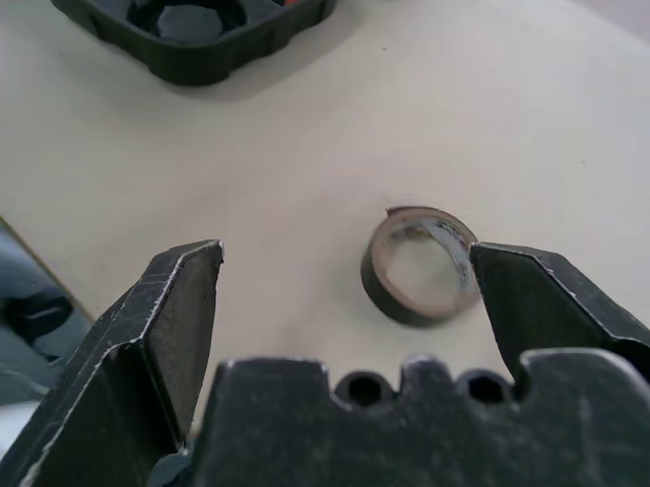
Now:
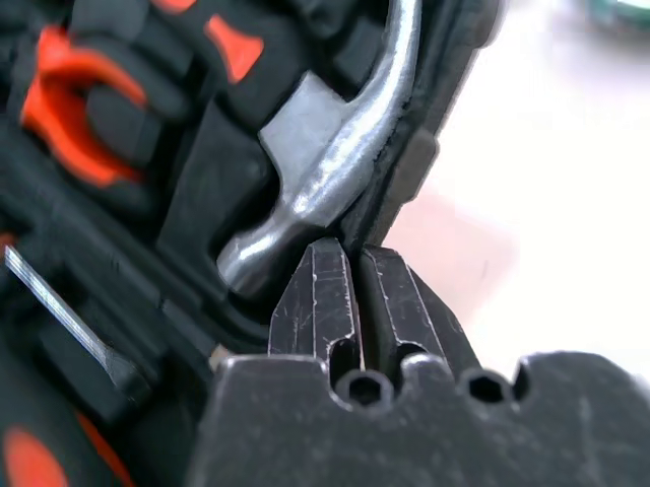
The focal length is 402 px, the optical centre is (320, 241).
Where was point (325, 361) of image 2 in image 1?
on the gripper
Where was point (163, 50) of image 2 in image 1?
out of view
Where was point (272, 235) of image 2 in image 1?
out of view
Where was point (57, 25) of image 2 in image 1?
out of view
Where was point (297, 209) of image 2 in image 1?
out of view
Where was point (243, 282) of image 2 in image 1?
out of view
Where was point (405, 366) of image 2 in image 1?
on the gripper
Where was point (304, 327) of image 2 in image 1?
on the gripper
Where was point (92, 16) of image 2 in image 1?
out of view
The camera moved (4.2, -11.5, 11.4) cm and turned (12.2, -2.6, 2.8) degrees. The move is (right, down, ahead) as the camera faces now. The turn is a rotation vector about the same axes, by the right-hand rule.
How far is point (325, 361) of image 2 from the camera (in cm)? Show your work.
Same point in image 1: it moves with the camera, so can't triangulate
Depth ≈ 6.0 cm
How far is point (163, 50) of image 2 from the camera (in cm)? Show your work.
Same point in image 1: out of view, so can't triangulate
Depth ≈ 13.6 cm
